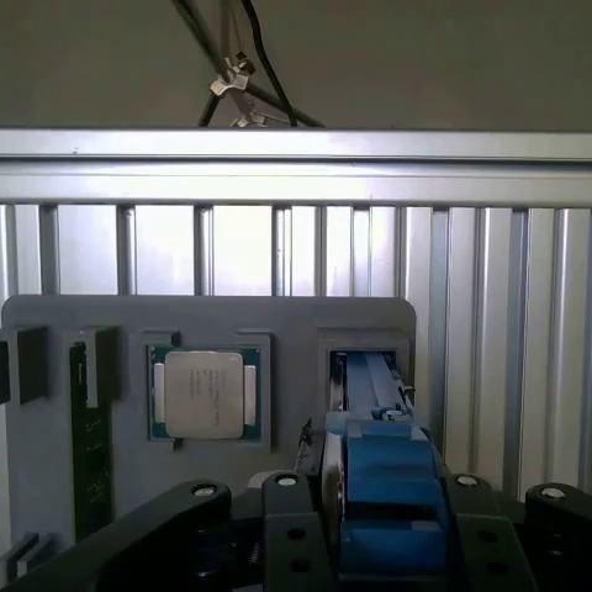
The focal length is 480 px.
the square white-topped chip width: 4 centimeters.
